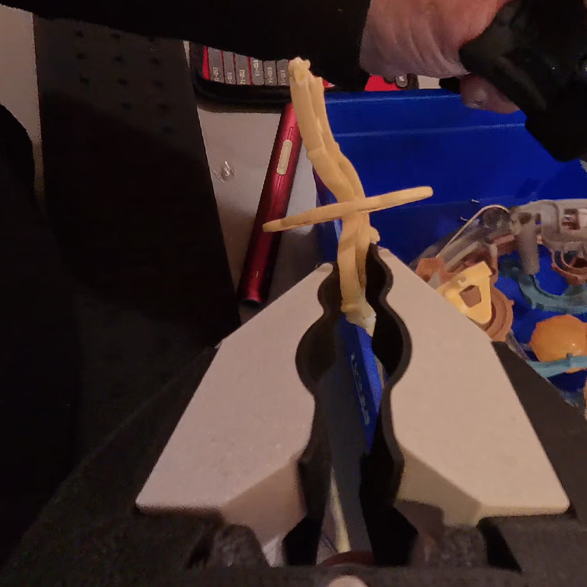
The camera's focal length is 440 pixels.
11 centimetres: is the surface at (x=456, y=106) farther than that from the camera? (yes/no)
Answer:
yes
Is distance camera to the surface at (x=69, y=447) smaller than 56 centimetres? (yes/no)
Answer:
yes
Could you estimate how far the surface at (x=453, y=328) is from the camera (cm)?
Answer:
9.5 centimetres
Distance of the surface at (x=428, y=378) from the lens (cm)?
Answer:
8.3 centimetres
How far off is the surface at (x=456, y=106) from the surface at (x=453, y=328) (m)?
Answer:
0.201 metres
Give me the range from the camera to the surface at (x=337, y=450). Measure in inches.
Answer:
10.3 inches
